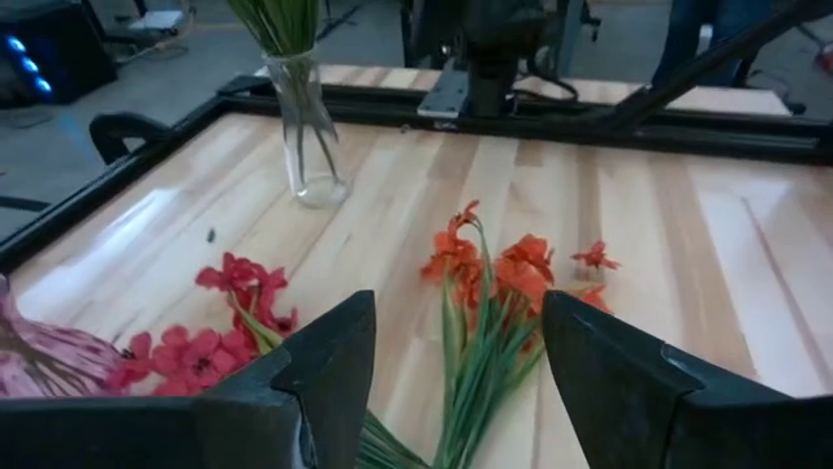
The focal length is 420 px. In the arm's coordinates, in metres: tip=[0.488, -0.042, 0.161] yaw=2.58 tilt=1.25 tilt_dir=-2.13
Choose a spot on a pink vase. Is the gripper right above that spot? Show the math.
Pink vase: pixel (59, 362)
Going straight down, the gripper lands: below the picture
Error right in the picture ≈ -0.205 m
Error up in the picture ≈ 0.058 m
Picture right, in the arm's axes = (cos(yaw), sin(yaw)) = (cos(2.58), sin(2.58)) = (-0.846, 0.533)
Picture up, in the arm's axes = (-sin(yaw), cos(yaw)) = (-0.533, -0.846)
Move = error right × picture right + error up × picture up = -0.205 × (-0.846, 0.533) + 0.058 × (-0.533, -0.846) = (0.143, -0.158) m
New position = tip + move = (0.488, -0.042) + (0.143, -0.158) = (0.631, -0.200) m
Distance to move = √(0.143² + (-0.158)²) = 0.213 m
Lined up (within 0.02 m)? 0.213 ≥ 0.02, so no
